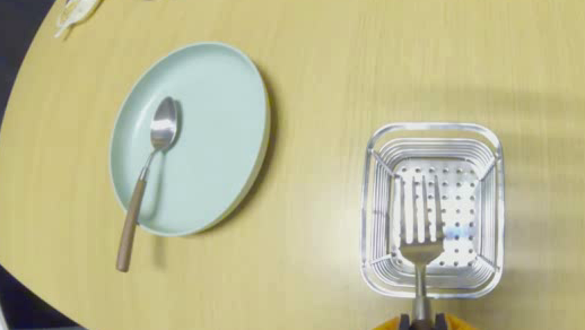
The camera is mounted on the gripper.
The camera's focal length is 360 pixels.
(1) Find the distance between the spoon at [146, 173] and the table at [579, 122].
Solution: roughly 0.418 metres
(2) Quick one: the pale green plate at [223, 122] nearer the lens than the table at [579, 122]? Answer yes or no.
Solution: no
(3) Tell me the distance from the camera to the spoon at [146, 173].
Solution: roughly 0.363 metres
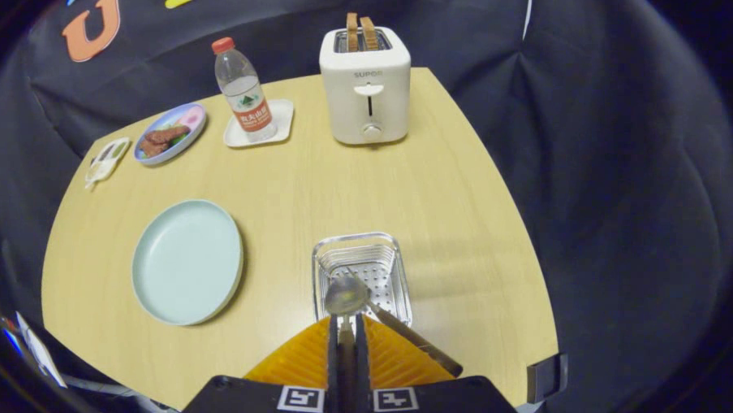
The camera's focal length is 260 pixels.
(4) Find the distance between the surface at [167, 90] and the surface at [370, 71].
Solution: roughly 0.732 metres
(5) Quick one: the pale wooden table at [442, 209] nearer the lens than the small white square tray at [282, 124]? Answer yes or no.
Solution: yes
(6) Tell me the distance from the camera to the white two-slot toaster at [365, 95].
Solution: roughly 0.301 metres
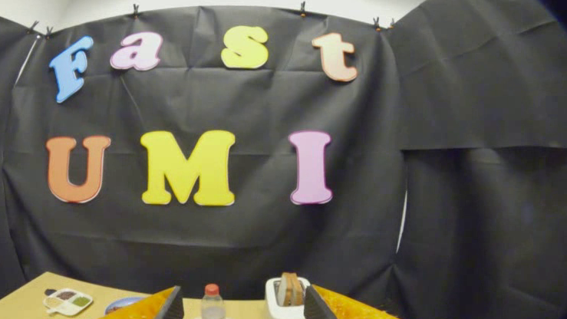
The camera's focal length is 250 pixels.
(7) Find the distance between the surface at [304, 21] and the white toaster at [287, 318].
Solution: roughly 1.366 metres
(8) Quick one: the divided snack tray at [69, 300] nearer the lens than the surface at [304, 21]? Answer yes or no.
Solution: yes
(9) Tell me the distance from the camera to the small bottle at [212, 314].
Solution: roughly 0.440 metres
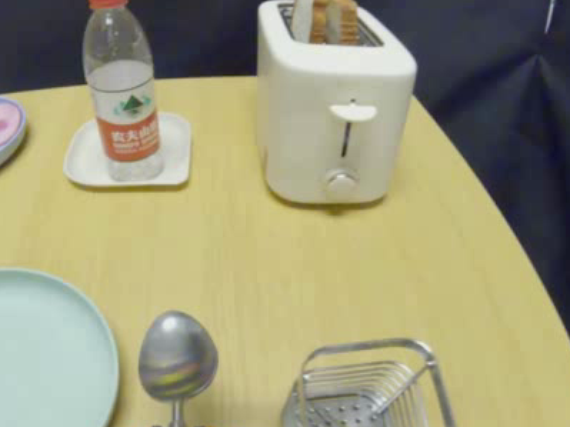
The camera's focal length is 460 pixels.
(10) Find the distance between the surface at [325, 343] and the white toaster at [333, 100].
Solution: roughly 0.215 metres
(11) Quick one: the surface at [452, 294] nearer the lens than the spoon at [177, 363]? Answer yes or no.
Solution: no
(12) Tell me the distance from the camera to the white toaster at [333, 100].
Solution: roughly 0.357 metres
